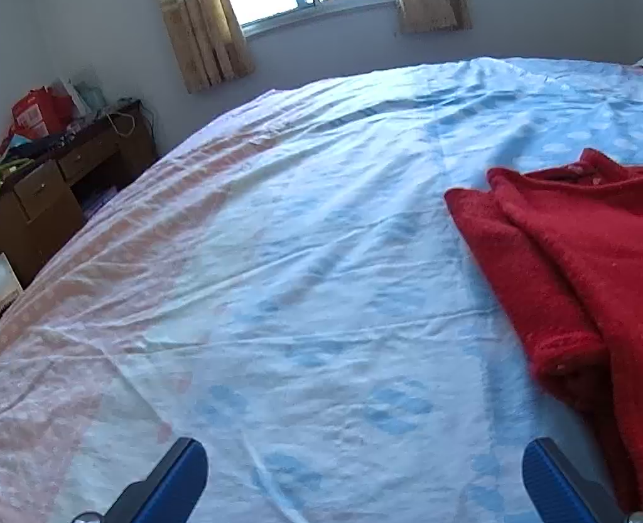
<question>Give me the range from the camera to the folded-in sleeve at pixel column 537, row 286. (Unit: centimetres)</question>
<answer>15.2 centimetres</answer>
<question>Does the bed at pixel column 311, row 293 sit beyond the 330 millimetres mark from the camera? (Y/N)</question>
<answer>N</answer>
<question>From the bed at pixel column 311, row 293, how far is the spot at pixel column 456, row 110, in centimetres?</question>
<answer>41.9 centimetres</answer>
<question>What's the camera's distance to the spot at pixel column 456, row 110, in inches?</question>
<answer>20.1 inches</answer>
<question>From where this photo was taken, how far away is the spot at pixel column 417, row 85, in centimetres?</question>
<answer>74.2 centimetres</answer>
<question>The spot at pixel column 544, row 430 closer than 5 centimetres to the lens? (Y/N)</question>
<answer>N</answer>
